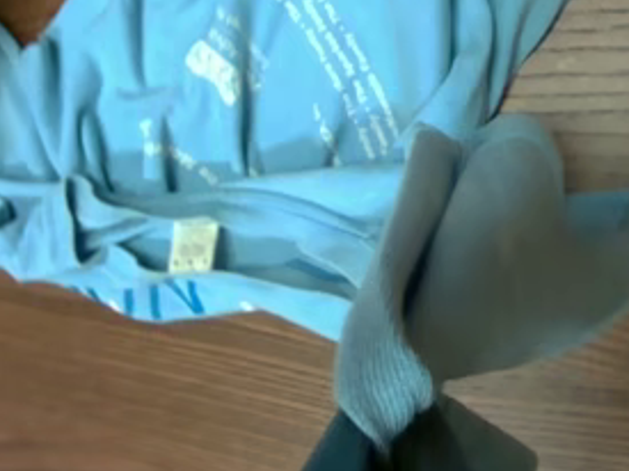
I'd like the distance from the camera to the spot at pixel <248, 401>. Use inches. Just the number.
16.7
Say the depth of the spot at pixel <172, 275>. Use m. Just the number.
0.387
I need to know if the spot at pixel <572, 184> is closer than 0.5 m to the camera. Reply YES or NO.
YES
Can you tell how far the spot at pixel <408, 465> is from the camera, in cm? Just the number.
7.5
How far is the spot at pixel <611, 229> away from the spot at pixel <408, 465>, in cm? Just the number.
27.3
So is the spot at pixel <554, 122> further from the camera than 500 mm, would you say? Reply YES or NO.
NO
